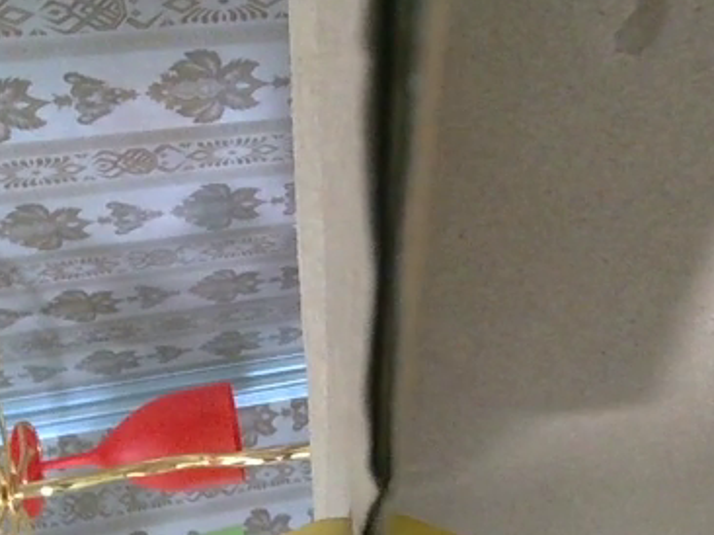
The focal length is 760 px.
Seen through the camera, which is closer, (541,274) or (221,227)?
(541,274)

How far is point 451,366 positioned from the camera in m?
0.12

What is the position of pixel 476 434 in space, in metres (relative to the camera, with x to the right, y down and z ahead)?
(0.020, 0.028, 0.128)

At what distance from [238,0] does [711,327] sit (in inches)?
14.19

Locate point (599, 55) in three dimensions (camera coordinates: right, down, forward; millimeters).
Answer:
(28, -25, 88)

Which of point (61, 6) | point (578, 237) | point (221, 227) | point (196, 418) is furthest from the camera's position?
point (221, 227)

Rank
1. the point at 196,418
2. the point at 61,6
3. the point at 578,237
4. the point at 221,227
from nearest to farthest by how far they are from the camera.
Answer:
the point at 578,237, the point at 61,6, the point at 196,418, the point at 221,227

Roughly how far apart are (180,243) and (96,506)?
37.5 cm

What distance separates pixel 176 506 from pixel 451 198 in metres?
0.83

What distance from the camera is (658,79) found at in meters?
0.09

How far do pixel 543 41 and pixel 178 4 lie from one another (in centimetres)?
37.0

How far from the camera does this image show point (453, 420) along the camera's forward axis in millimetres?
124

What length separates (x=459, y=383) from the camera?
0.12m

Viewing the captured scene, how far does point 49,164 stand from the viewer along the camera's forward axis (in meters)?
0.52

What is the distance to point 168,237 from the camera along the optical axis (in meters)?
0.63

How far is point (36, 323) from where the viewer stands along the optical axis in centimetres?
71.4

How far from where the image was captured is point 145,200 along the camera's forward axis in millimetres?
575

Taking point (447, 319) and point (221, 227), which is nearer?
point (447, 319)

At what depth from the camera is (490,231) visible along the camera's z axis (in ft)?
0.34

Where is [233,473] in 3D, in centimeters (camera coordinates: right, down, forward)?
(-9.6, 15.9, 59.0)

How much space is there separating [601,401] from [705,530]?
0.181 ft

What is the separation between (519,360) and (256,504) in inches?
31.33

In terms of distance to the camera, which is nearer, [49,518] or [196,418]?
[196,418]
